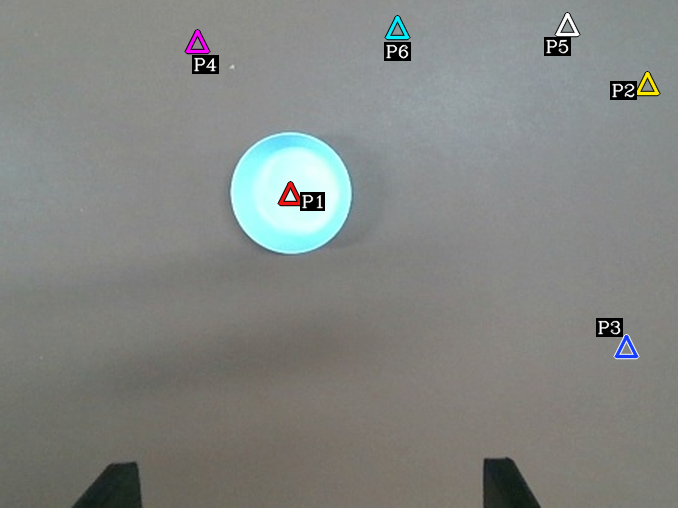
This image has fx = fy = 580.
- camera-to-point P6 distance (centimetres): 57.8
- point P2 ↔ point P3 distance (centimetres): 27.0
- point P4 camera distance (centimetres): 59.3
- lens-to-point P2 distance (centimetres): 56.9
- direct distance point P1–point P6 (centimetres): 19.6
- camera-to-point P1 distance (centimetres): 59.9
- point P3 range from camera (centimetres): 60.7
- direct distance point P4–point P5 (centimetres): 36.9
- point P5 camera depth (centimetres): 56.6
